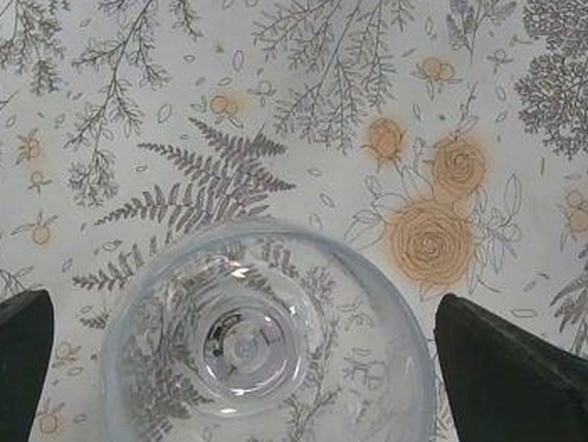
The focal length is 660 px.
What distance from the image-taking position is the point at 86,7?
0.32 m

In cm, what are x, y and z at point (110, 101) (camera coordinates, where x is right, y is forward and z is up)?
(-9.0, 31.7, 5.8)

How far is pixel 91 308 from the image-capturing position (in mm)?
305

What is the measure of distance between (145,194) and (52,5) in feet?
0.34

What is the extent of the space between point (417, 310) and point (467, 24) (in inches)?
5.83

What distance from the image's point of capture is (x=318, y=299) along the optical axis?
319 millimetres

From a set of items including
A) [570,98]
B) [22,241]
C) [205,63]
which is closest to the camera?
[22,241]

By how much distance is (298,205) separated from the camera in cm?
32.3

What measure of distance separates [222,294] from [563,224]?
6.85 inches

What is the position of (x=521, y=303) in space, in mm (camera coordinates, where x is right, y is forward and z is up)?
(112, 331, -41)

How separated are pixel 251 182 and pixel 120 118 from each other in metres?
0.07

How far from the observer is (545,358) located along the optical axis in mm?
106

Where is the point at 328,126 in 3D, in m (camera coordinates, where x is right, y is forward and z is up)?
(0.017, 0.329, 0.046)

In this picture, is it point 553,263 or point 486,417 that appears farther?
point 553,263

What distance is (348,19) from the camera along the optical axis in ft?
1.10

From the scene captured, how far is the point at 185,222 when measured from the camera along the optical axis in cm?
31.6

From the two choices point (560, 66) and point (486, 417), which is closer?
point (486, 417)

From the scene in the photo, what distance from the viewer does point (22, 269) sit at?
0.30 metres

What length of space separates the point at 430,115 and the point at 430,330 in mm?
107

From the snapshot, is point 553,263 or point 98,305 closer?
point 98,305

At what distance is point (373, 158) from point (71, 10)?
167mm

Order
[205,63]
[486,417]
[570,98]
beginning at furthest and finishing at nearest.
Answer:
[570,98] > [205,63] > [486,417]

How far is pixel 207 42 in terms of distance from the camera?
0.33 metres
